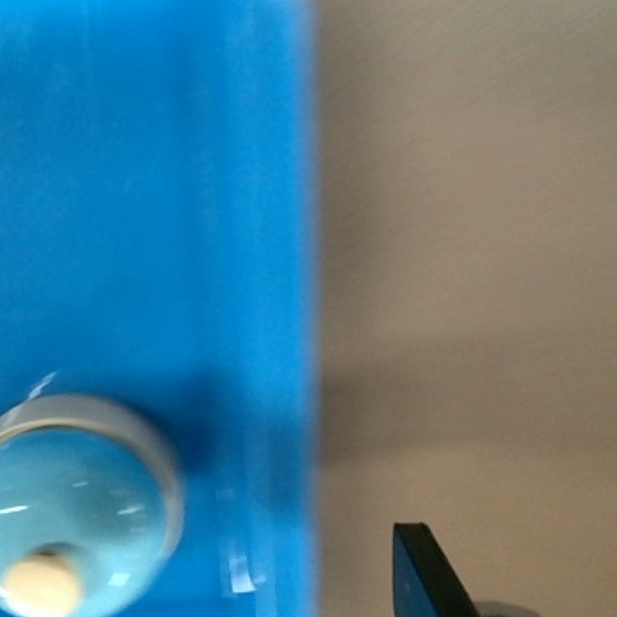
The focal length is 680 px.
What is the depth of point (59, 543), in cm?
17.0
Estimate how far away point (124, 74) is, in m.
0.162
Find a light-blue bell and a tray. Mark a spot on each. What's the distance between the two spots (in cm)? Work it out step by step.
Light-blue bell: at (71, 503), depth ≈ 17.2 cm
Tray: at (251, 94), depth ≈ 13.6 cm
Gap in the image plane ≈ 10.3 cm
Depth gap = 17.2 - 13.6 = 3.6 cm
Straight-line distance = sqrt(gap in the image plane^2 + depth gap^2) = sqrt(10.3^2 + 3.6^2) = 10.9 cm
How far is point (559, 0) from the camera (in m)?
0.158
